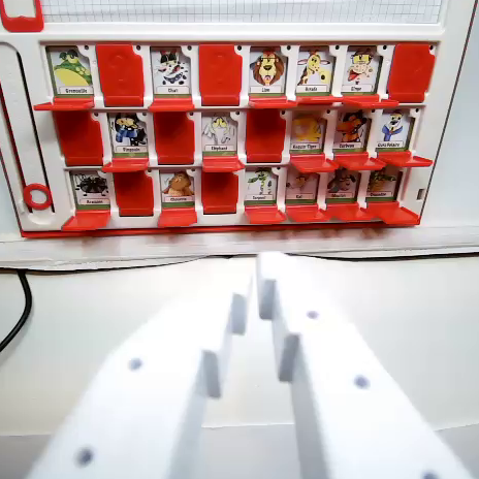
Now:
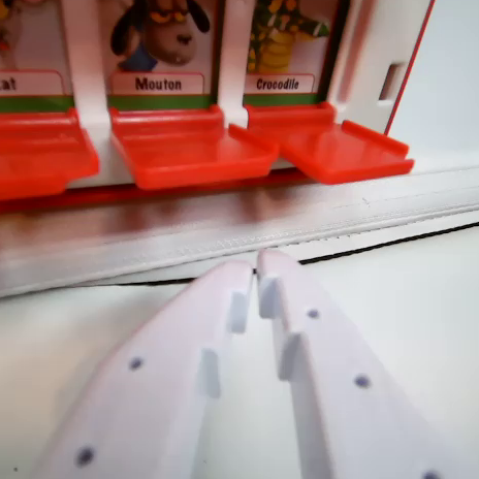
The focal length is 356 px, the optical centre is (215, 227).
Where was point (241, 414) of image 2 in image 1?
[360, 300]
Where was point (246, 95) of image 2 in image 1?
[367, 197]
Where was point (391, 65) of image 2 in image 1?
[420, 189]
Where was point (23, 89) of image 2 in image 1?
[305, 197]
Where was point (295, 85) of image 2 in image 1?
[384, 194]
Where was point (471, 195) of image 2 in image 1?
[476, 239]
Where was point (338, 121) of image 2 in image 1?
[399, 206]
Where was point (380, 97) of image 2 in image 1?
[417, 199]
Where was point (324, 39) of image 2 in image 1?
[394, 181]
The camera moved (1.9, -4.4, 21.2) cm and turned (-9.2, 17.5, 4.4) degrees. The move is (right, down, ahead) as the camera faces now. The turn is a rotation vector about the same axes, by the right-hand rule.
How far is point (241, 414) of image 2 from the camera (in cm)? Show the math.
Same point in image 1: (360, 300)
Lens distortion: small
Without the rotation = (360, 300) rotated by (9.2, -17.5, -4.4) degrees = (245, 232)
Shift in y = 232 - 414 = -182 px
Pixels from centre = 232 - 227 = 5 px
Depth = (focal length * move down - pixels from centre * move ahead) / shift = (356 * (-4.4) - 5 * 21.2) / (-182) = (-1566.4 - 106) / (-182) = -1672.4 / (-182) = 9.2 cm
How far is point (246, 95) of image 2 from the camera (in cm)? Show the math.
Same point in image 1: (367, 197)
Lens distortion: small
Without the rotation = (367, 197) rotated by (9.2, -17.5, -4.4) degrees = (248, 135)
Shift in y = 135 - 95 = 40 px
Pixels from centre = 135 - 227 = -92 px
Depth = (focal length * move down - pixels from centre * move ahead) / shift = (356 * (-4.4) - (-92) * 21.2) / 40 = (-1566.4 - (-1950.4)) / 40 = 384 / 40 = 9.6 cm
